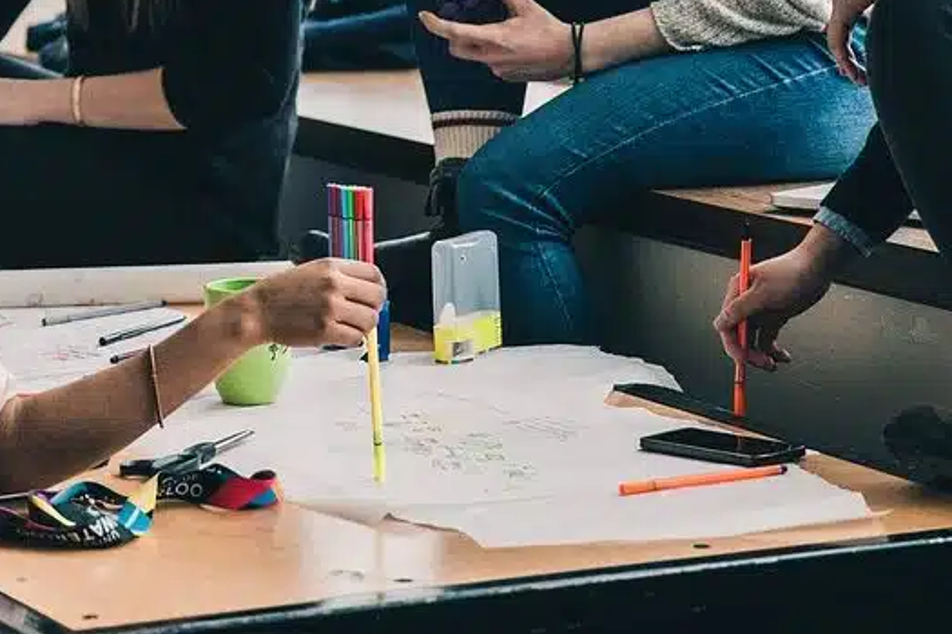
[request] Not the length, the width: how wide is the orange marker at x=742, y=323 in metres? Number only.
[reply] 0.01
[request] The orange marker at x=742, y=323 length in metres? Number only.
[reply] 0.18
